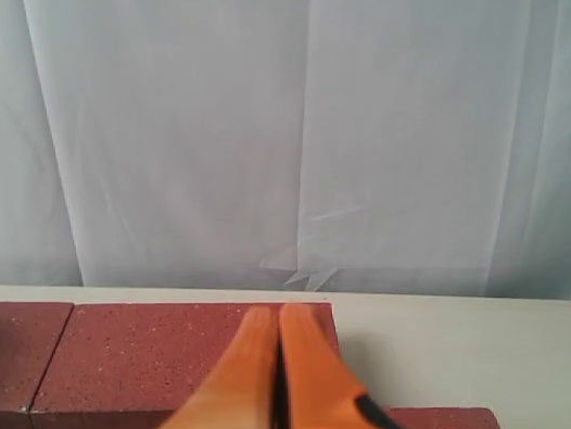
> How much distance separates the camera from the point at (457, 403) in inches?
Approximately 18.8 inches.
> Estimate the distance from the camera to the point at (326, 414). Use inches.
Approximately 3.0 inches.
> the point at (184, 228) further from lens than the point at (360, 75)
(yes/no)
Yes.
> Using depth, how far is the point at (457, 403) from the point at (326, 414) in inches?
Approximately 17.7 inches.
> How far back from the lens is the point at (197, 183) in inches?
Approximately 21.3 inches.
